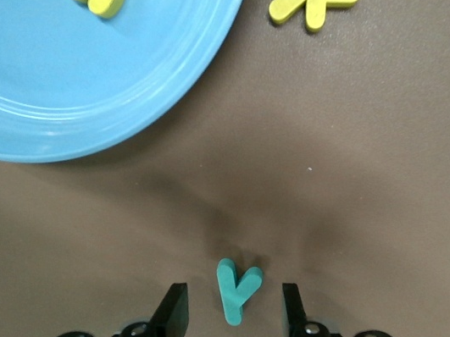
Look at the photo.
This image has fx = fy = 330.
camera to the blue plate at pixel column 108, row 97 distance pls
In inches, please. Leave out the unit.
5.8
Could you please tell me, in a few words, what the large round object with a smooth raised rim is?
A plate
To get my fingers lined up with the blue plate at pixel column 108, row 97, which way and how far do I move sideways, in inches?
2.2 to the left
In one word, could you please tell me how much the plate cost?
Unknown
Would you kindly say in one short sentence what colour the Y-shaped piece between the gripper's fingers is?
It is teal.
